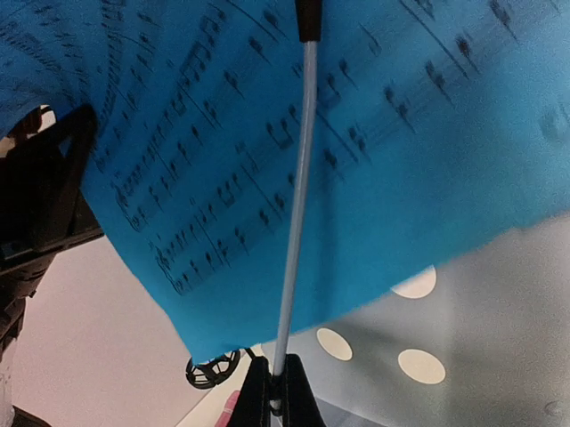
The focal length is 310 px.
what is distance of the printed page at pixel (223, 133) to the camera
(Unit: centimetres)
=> 10.2
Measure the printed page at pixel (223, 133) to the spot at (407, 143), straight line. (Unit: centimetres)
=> 6.0
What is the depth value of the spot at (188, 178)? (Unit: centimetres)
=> 11.3
